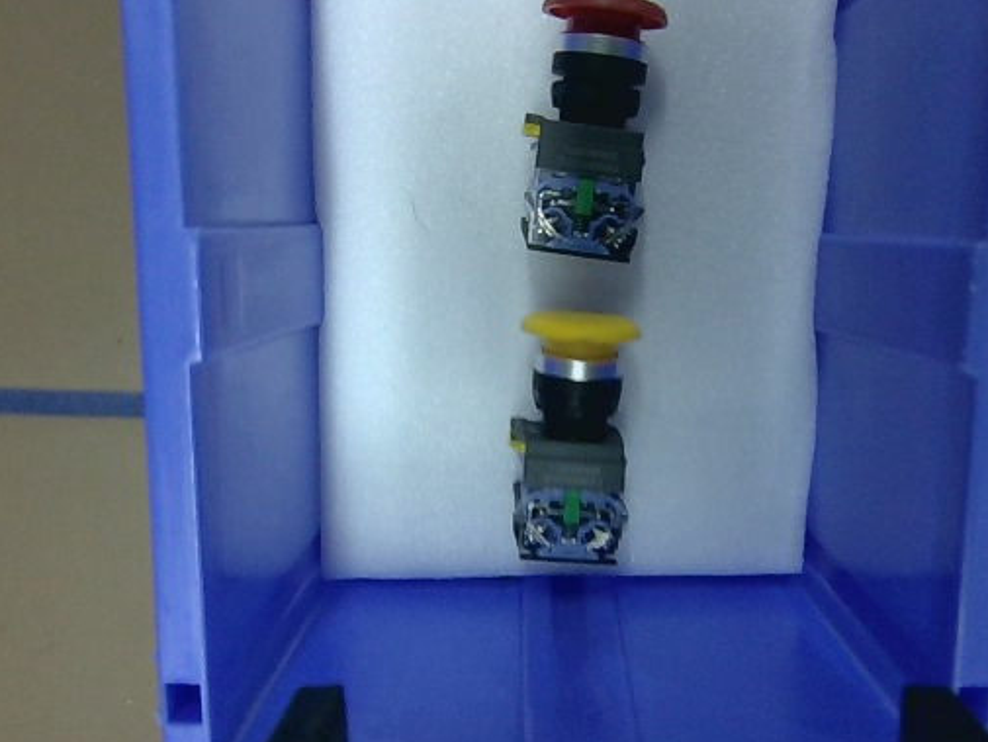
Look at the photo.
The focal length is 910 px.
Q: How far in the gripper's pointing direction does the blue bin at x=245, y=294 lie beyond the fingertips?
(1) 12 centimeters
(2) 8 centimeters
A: 2
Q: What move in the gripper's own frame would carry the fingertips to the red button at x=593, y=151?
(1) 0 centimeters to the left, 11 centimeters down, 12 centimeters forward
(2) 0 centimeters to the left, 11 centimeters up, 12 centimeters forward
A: 2
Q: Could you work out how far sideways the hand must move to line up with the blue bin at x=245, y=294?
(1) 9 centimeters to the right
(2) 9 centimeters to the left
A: 2
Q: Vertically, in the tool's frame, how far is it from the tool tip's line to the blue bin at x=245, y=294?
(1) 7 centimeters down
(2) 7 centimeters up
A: 2
